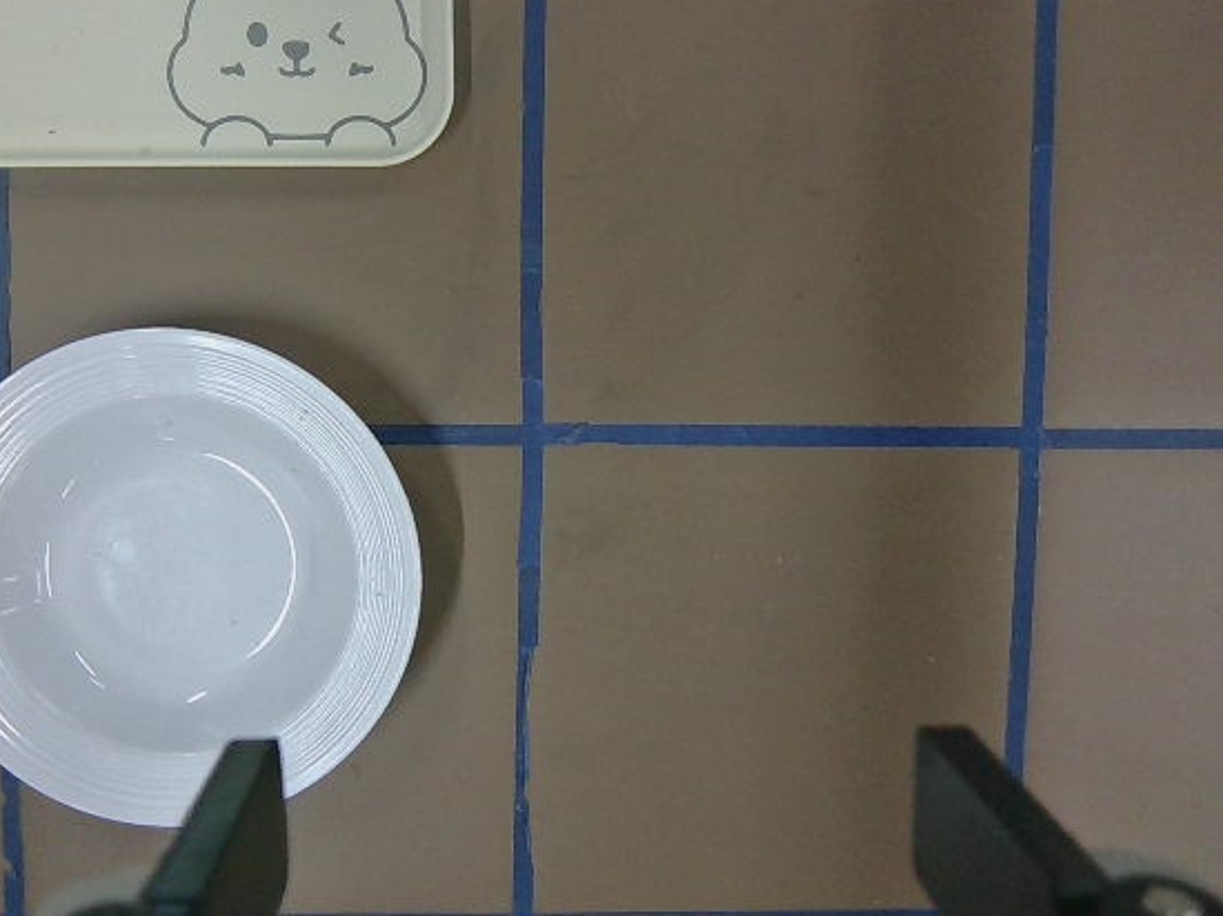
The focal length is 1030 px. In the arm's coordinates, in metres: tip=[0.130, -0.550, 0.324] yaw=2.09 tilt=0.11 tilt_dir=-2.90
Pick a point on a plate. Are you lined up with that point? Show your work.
Plate: at (163, 565)
Spot straight below the gripper: (525, 498)
Gap right in the picture ≈ -0.168 m
Gap up in the picture ≈ -0.026 m
Picture right, in the arm's axes = (cos(yaw), sin(yaw)) = (cos(2.09), sin(2.09)) = (-0.496, 0.868)
Picture up, in the arm's axes = (-sin(yaw), cos(yaw)) = (-0.868, -0.496)
Move = gap right × picture right + gap up × picture up = -0.168 × (-0.496, 0.868) + (-0.026) × (-0.868, -0.496) = (0.106, -0.133) m
New position = tip + move = (0.130, -0.550) + (0.106, -0.133) = (0.236, -0.683) m
Length of the move = √(0.106² + (-0.133)²) = 0.170 m
Lined up (within 0.02 m)? 0.170 ≥ 0.02, so no
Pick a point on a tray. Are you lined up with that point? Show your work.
Tray: at (38, 5)
Spot straight below the gripper: (525, 498)
Gap right in the picture ≈ -0.213 m
Gap up in the picture ≈ 0.230 m
Picture right, in the arm's axes = (cos(yaw), sin(yaw)) = (cos(2.09), sin(2.09)) = (-0.496, 0.868)
Picture up, in the arm's axes = (-sin(yaw), cos(yaw)) = (-0.868, -0.496)
Move = gap right × picture right + gap up × picture up = -0.213 × (-0.496, 0.868) + 0.230 × (-0.868, -0.496) = (-0.094, -0.299) m
New position = tip + move = (0.130, -0.550) + (-0.094, -0.299) = (0.036, -0.849) m
Length of the move = √((-0.094)² + (-0.299)²) = 0.313 m
Lined up (within 0.02 m)? 0.313 ≥ 0.02, so no
